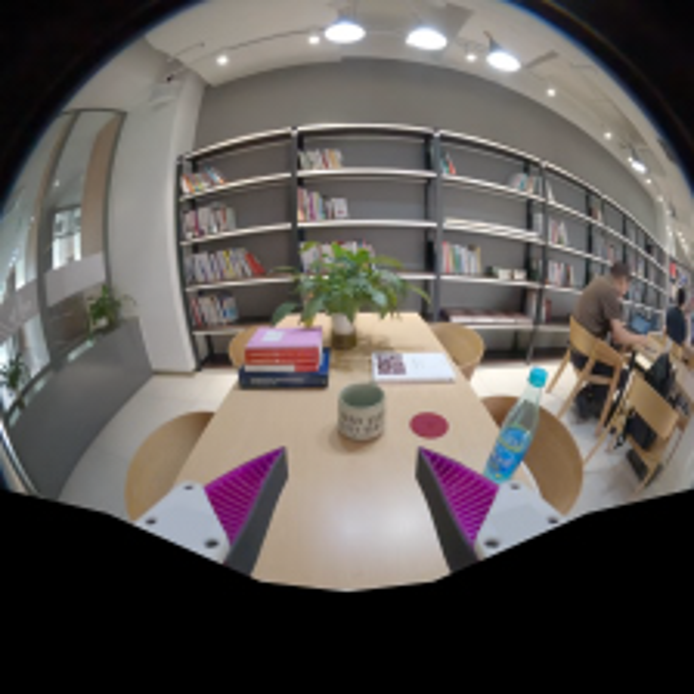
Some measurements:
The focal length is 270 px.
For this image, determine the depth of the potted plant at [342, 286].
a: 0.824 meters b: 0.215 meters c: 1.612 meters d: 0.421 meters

a

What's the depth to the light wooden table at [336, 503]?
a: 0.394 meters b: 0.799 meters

a

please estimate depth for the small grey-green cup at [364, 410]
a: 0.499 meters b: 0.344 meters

a

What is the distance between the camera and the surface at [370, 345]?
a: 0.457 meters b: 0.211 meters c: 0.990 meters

c

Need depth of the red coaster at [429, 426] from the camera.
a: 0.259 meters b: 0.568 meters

b

